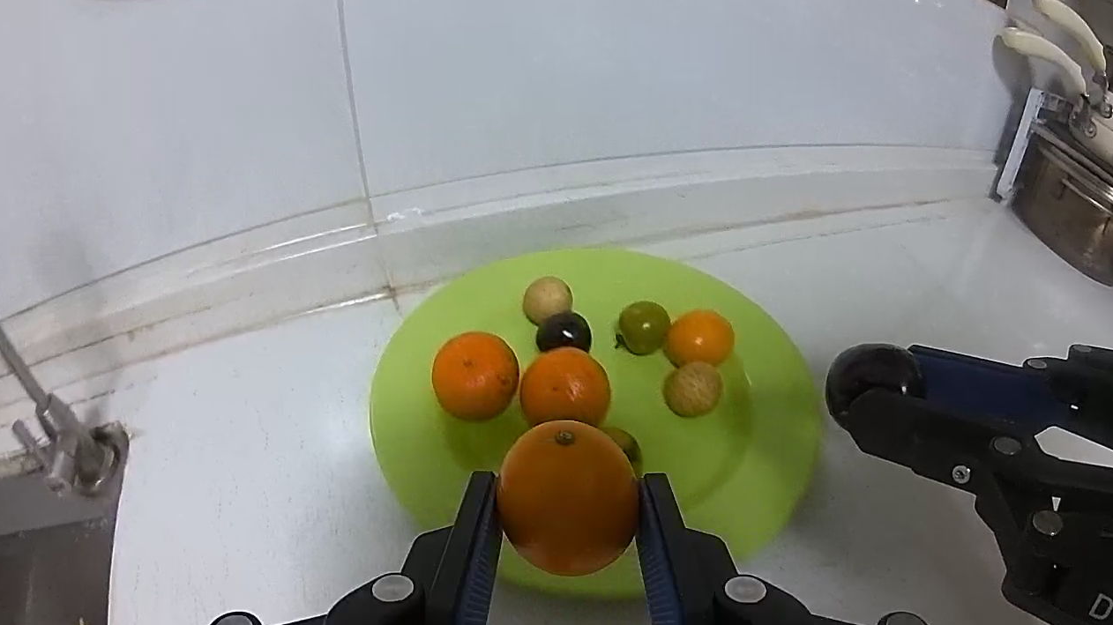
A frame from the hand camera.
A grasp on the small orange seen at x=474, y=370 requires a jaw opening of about 39 millimeters.
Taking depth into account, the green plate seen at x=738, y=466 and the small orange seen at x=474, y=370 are 125 millimeters apart.
